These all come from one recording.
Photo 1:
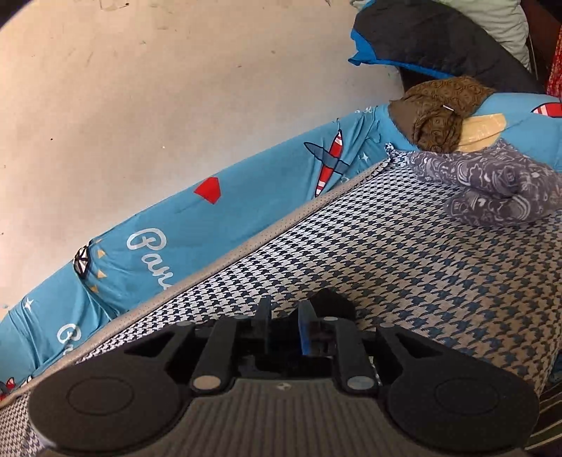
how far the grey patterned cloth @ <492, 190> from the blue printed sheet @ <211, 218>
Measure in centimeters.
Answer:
The actual distance between the grey patterned cloth @ <492, 190> and the blue printed sheet @ <211, 218> is close to 52.2 centimeters.
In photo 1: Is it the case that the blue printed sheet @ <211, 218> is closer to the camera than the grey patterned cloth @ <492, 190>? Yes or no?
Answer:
no
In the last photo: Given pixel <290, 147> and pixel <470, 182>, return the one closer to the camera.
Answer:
The nearer to the camera, of pixel <290, 147> and pixel <470, 182>, is pixel <470, 182>.
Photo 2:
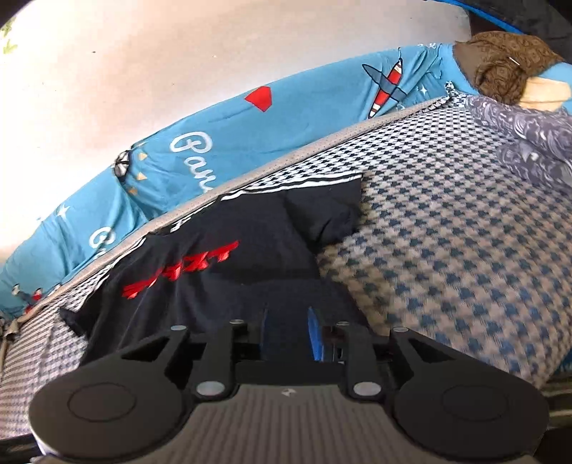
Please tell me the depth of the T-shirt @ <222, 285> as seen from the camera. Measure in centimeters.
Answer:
Measured from the camera, the T-shirt @ <222, 285> is 31.8 centimeters away.
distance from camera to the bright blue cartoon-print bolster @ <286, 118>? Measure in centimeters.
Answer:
By my estimate, the bright blue cartoon-print bolster @ <286, 118> is 51.7 centimeters from the camera.
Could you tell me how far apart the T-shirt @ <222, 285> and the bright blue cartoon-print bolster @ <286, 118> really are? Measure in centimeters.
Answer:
The Euclidean distance from the T-shirt @ <222, 285> to the bright blue cartoon-print bolster @ <286, 118> measures 38.4 centimeters.
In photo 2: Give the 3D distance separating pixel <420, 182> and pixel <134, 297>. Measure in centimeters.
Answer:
Straight-line distance, pixel <420, 182> to pixel <134, 297>: 46.5 centimeters.
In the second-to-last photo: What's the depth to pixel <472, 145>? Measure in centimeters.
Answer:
Along the camera's viewing axis, pixel <472, 145> is 47.2 centimeters out.
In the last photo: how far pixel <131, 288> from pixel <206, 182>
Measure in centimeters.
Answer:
The distance from pixel <131, 288> to pixel <206, 182> is 26.5 centimeters.
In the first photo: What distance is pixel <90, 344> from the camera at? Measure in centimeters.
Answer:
The camera is separated from pixel <90, 344> by 41.8 centimeters.
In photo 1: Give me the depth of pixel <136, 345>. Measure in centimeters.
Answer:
Looking through the camera, pixel <136, 345> is about 6.9 centimeters away.
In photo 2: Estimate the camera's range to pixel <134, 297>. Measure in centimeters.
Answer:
Pixel <134, 297> lies at roughly 36.3 centimeters from the camera.
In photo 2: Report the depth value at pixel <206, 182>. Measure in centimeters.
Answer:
The photo places pixel <206, 182> at a depth of 52.6 centimeters.
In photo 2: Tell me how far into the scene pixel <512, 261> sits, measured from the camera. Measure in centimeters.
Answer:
The range from the camera to pixel <512, 261> is 19.8 centimeters.
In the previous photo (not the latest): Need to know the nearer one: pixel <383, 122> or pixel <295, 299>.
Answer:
Of pixel <295, 299> and pixel <383, 122>, the one nearer the lens is pixel <295, 299>.
